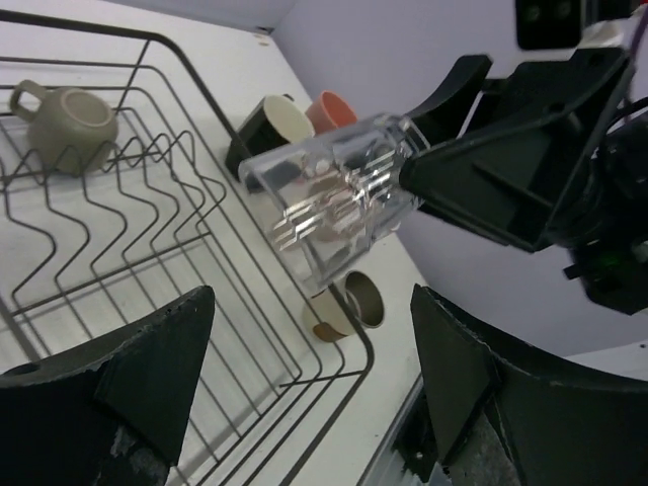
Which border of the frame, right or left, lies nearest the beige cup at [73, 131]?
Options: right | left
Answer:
left
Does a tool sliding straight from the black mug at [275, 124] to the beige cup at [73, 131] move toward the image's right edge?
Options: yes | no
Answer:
no
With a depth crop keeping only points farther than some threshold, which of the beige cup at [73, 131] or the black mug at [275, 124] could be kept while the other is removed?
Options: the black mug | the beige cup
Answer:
the black mug
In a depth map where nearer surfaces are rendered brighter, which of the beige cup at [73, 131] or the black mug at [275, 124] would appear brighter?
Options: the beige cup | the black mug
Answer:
the beige cup
